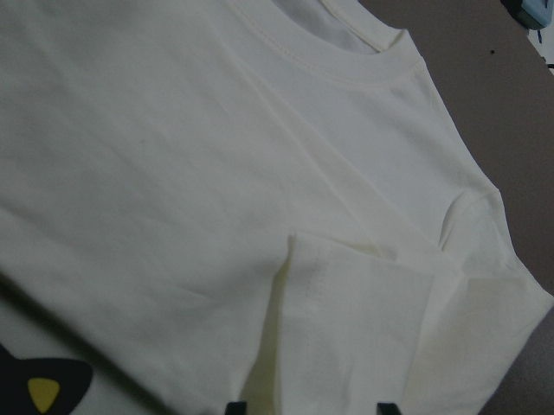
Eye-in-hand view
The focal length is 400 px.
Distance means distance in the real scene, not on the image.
direct distance the point at (x=285, y=362)–the point at (x=213, y=299) - 0.041 m
depth at the point at (x=285, y=362) - 0.171 m
depth reading for the point at (x=118, y=244) - 0.151 m
depth order the point at (x=194, y=89) vs the point at (x=76, y=284) - farther - The point at (x=194, y=89)
depth to the point at (x=148, y=174) - 0.164 m
estimated 3D distance, the point at (x=76, y=284) to the point at (x=194, y=89) - 0.099 m
range to the point at (x=213, y=299) - 0.167 m
